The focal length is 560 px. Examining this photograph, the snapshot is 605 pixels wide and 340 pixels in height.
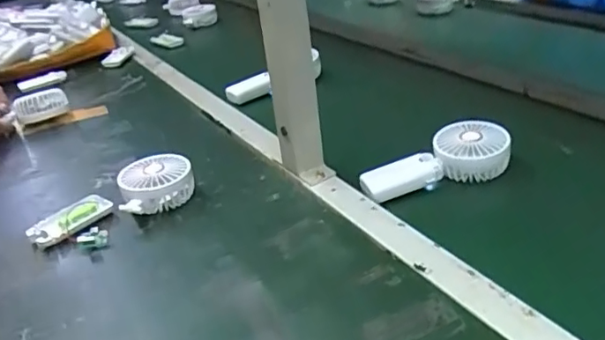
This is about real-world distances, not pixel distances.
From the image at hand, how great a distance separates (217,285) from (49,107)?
1.792 ft

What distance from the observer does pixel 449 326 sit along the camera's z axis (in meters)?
0.458

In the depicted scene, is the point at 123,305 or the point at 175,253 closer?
the point at 123,305

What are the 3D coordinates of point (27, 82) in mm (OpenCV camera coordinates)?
(-522, -167, 1056)

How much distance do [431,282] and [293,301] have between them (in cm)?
12.7

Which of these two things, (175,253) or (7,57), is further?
(7,57)

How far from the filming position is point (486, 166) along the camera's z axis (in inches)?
25.59

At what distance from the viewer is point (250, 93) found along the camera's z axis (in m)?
0.948

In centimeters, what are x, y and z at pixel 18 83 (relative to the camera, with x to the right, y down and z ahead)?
(-53.3, -16.3, 104.1)

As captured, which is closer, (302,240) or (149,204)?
(302,240)

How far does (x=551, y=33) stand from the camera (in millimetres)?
1214

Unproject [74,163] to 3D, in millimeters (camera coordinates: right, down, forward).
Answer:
(-338, -10, 823)

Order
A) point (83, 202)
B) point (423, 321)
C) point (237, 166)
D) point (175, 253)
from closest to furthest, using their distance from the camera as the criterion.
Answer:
point (423, 321)
point (175, 253)
point (83, 202)
point (237, 166)

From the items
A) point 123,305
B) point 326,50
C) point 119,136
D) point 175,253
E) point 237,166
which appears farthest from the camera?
point 326,50

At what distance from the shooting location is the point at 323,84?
1042 millimetres

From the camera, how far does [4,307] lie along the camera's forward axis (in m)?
0.540

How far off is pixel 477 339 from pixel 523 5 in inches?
39.96

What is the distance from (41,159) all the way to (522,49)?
1025mm

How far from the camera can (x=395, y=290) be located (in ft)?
1.664

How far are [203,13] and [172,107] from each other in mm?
533

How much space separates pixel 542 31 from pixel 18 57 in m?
1.112

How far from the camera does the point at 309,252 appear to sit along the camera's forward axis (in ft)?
1.855

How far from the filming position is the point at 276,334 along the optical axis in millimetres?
473
